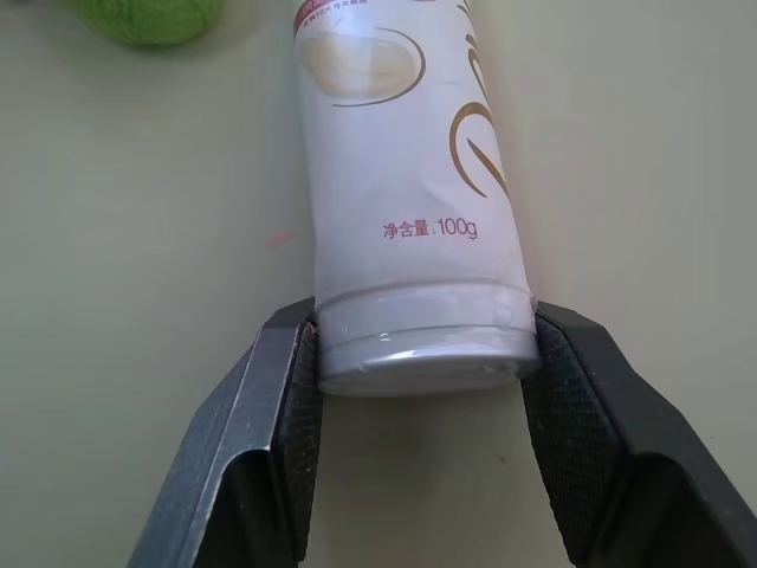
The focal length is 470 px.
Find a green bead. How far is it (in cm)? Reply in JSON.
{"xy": [135, 23], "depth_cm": 11.7}
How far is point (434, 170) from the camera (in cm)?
8.5
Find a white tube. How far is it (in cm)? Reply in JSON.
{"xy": [424, 304], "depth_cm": 7.7}
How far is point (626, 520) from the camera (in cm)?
6.2
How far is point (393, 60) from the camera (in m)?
0.095
